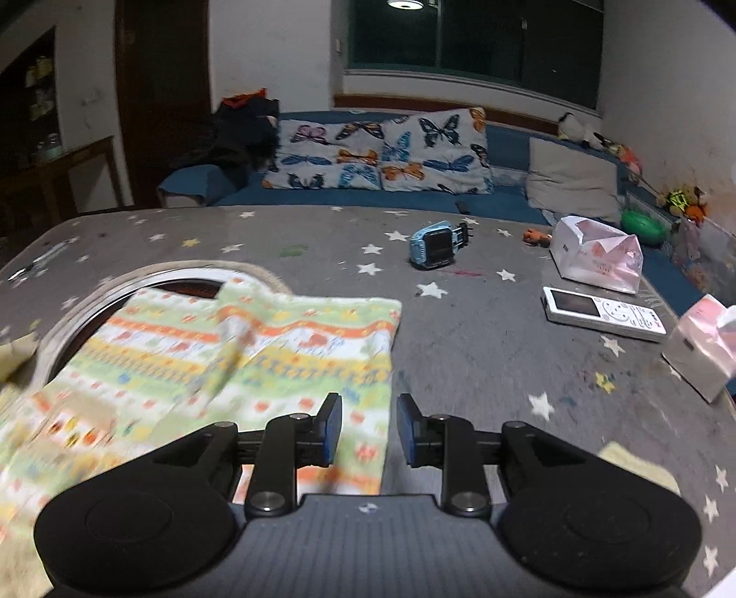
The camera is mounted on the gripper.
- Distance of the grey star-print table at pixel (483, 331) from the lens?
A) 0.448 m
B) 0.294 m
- B
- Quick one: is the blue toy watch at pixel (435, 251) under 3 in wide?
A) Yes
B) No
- A
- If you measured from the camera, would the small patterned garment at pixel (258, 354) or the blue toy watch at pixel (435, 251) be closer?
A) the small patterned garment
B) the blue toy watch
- A
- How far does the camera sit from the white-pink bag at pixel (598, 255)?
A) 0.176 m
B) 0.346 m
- B
